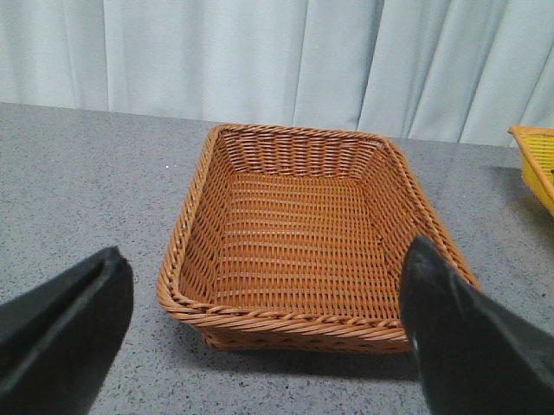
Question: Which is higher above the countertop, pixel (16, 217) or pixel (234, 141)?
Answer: Pixel (234, 141)

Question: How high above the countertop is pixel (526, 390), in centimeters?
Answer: About 22.5 cm

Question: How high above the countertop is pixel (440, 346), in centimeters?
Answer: About 21.2 cm

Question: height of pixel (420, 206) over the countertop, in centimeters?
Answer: About 6.7 cm

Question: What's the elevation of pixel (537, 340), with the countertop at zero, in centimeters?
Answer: About 22.8 cm

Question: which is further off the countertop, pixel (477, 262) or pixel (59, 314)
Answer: Pixel (59, 314)

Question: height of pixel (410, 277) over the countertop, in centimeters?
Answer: About 21.5 cm

